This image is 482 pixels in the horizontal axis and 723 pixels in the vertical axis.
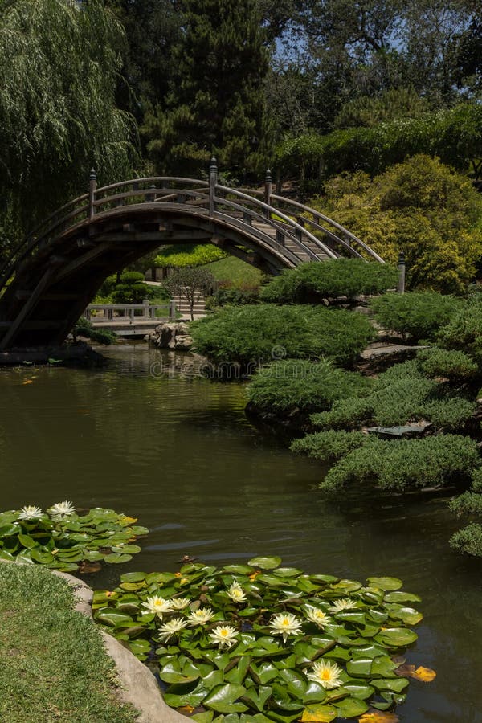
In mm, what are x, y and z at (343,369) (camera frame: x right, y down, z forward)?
(1279, 105, 8953)

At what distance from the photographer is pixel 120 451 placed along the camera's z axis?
8.23m

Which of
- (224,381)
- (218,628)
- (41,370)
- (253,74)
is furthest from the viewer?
(253,74)

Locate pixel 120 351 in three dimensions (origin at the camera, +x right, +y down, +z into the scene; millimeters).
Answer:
(-3550, -295, 21047)

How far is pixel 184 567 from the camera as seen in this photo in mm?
4535

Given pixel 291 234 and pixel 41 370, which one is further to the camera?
pixel 41 370

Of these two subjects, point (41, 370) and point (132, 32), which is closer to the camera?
point (41, 370)

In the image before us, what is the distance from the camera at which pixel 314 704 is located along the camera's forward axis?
3203 millimetres

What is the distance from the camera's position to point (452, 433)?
6793 mm

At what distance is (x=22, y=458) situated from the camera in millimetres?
7824

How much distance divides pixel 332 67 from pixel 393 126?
14.1 metres

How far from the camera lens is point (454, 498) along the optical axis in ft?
19.4

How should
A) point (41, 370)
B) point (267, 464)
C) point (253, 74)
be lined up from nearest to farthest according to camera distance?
point (267, 464)
point (41, 370)
point (253, 74)

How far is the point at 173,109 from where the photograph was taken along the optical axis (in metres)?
33.1

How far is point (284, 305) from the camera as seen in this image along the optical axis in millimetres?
10148

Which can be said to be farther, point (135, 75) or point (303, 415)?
point (135, 75)

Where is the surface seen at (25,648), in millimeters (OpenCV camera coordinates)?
(-938, 1249, 3117)

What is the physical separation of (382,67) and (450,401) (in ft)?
119

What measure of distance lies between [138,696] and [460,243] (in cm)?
1679

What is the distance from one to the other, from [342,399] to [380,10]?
130 ft

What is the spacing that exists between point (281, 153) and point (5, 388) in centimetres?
2357

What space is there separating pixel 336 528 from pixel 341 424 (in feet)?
6.05

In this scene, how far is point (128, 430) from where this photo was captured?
372 inches
